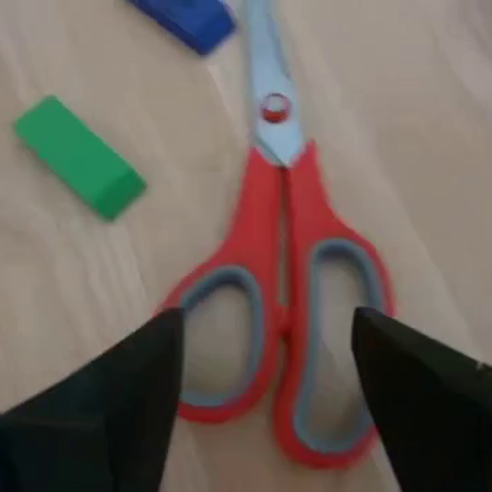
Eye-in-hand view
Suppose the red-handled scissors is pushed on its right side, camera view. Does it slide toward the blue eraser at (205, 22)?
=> Yes
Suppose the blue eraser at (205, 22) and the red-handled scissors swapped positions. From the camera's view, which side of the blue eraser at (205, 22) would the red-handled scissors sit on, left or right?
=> Left
